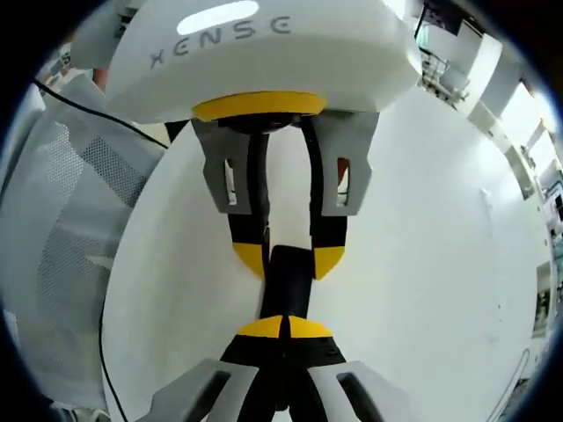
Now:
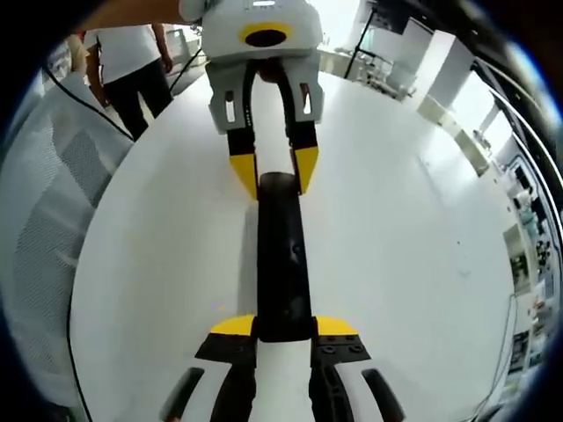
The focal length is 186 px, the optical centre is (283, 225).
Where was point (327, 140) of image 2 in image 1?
[400, 174]
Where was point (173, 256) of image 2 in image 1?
[212, 318]
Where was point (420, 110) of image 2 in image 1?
[472, 117]
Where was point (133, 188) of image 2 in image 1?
[163, 219]
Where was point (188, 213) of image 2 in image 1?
[230, 269]
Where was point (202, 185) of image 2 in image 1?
hidden
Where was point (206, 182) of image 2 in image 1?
hidden
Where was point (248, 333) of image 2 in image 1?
on the gripper
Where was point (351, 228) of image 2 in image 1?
[408, 301]
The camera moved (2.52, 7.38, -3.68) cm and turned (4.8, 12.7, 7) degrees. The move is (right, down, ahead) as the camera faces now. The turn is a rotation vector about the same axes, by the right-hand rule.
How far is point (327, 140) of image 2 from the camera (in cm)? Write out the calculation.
In image 1: (400, 174)
Lens distortion: too large to triangulate
Depth ≈ 27.4 cm
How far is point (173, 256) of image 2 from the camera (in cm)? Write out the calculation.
In image 1: (212, 318)
Lens distortion: too large to triangulate
Depth ≈ 15.6 cm
